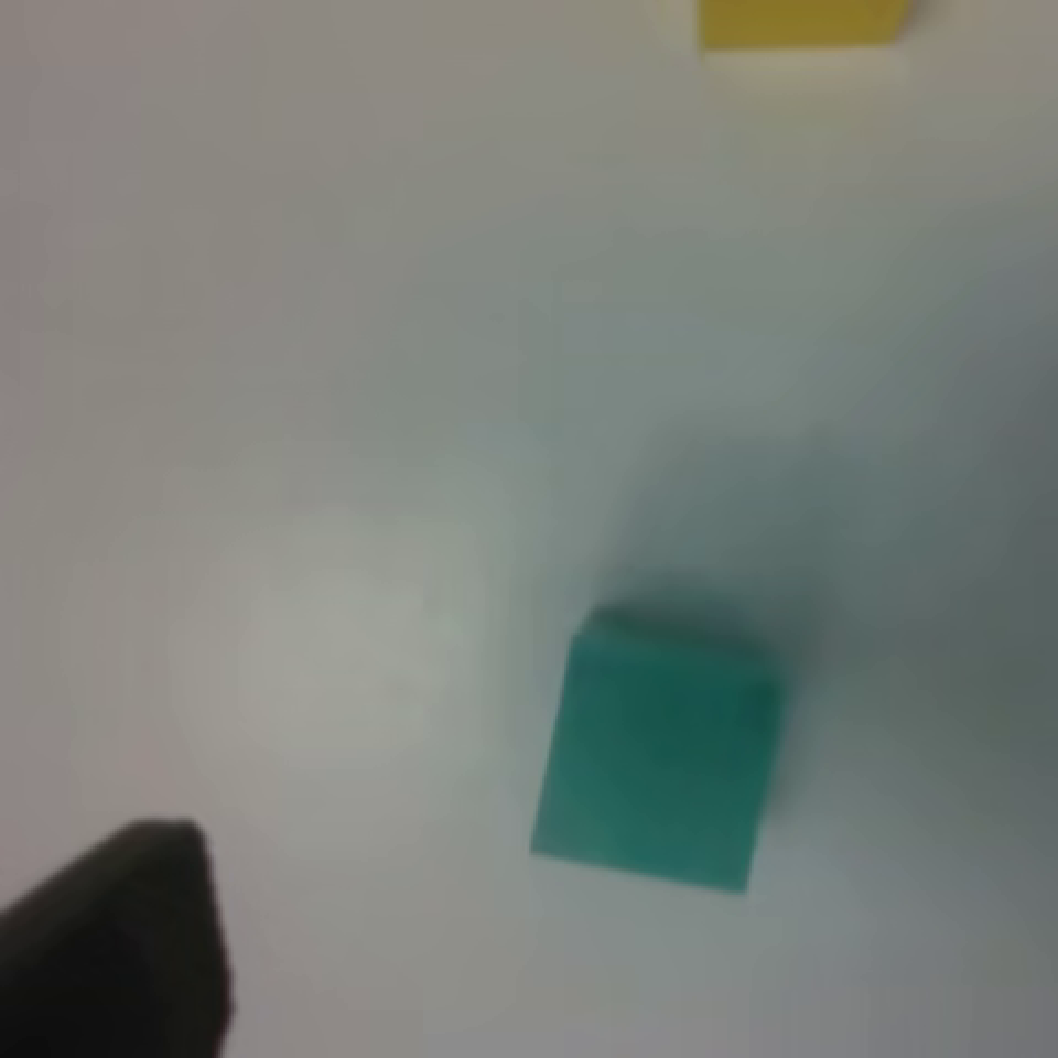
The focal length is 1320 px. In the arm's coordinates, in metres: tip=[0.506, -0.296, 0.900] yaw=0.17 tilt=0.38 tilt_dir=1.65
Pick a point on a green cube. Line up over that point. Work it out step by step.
Green cube: pixel (660, 752)
Going straight down, the gripper lands at: (702, 700)
Offset right in the picture: about -0.008 m
Offset up in the picture: about -0.010 m
Picture right, in the arm's axes = (cos(yaw), sin(yaw)) = (cos(0.17), sin(0.17)) = (0.986, 0.169)
Picture up, in the arm's axes = (-sin(yaw), cos(yaw)) = (-0.169, 0.986)
Move = offset right * picture right + offset up * picture up = -0.008 * (0.986, 0.169) + (-0.010) * (-0.169, 0.986) = (-0.006, -0.011) m
Target = tip + move = (0.506, -0.296) + (-0.006, -0.011) = (0.500, -0.307) m
Distance to move = sqrt((-0.006)^2 + (-0.011)^2) = 0.013 m
Lined up before the move (within 0.02 m)? 0.013 < 0.02, so yes
